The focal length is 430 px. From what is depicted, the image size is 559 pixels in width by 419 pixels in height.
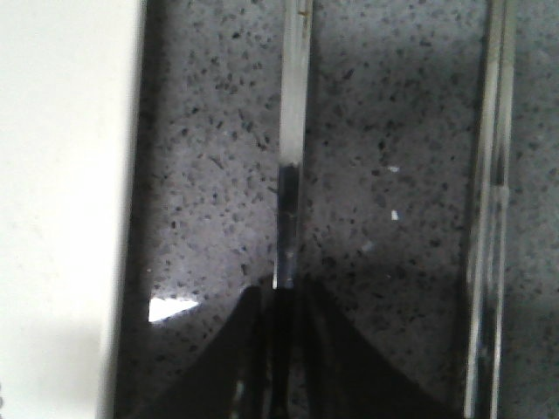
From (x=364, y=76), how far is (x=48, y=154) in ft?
0.315

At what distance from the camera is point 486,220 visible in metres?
0.126

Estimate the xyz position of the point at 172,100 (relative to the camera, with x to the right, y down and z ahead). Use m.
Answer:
(-0.031, -0.029, 0.129)

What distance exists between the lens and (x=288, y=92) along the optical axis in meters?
0.128

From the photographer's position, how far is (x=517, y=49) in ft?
0.422

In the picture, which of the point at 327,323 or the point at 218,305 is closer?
the point at 327,323

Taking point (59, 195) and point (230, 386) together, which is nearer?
point (230, 386)

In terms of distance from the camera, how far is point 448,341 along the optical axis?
0.125m

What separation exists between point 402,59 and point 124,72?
3.15 inches

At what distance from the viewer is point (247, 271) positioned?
12.7cm

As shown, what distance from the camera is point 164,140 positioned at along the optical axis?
128 millimetres

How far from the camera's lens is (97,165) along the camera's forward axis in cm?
12.7

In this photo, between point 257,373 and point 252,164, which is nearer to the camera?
point 257,373

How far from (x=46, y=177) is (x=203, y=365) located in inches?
3.23

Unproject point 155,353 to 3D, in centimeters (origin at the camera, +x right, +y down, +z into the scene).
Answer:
(-3.5, 4.5, 12.6)

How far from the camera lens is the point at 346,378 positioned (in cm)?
7.1

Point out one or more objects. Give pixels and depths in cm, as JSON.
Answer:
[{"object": "slim silver utensil", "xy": [292, 104], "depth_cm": 12.8}]
